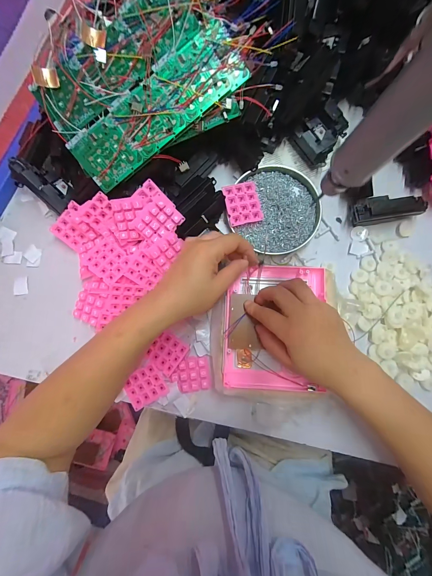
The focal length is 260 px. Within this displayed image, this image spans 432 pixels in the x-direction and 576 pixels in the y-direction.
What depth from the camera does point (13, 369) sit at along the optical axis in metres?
0.392

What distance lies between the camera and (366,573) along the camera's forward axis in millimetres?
233

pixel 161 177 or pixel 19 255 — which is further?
pixel 19 255

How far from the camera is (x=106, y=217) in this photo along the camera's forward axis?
0.380 metres

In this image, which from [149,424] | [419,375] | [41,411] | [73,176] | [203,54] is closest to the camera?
[41,411]

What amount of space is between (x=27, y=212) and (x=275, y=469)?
0.553 metres

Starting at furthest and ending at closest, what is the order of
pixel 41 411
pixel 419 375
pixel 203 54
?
1. pixel 419 375
2. pixel 203 54
3. pixel 41 411

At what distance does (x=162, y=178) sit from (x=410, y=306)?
0.395 m

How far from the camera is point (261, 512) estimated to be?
0.831 feet

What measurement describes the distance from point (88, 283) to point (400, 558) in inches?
31.06

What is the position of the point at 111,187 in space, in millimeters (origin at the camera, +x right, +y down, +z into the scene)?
(-146, -140, 361)

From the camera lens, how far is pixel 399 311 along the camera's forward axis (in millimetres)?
361

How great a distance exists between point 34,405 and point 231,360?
22.4 centimetres

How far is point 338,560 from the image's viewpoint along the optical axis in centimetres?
24.1

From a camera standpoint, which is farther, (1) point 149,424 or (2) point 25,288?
(1) point 149,424

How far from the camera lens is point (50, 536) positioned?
19.8 centimetres

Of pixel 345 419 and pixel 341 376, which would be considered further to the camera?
pixel 345 419

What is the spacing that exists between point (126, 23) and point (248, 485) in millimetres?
552

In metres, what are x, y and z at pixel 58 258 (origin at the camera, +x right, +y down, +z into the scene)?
(-0.251, -0.047, 0.413)

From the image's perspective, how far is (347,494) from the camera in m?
0.546

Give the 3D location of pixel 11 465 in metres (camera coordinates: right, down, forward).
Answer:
(-0.187, 0.162, 0.236)

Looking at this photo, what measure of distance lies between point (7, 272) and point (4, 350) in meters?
0.122

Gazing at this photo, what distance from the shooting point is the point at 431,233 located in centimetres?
39.1
